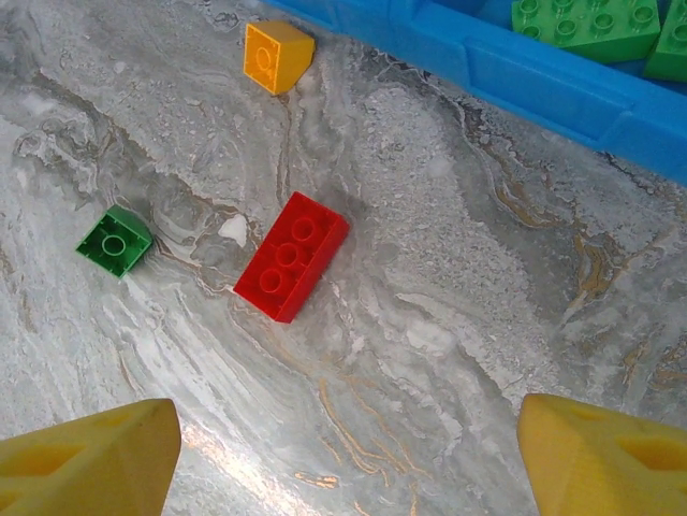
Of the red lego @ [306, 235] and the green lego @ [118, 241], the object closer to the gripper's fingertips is the red lego.
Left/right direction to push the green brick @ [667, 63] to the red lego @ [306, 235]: left.
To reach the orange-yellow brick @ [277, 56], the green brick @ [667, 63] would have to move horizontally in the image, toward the left.
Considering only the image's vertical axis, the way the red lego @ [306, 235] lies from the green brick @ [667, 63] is down.
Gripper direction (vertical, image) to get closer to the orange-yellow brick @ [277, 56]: up.
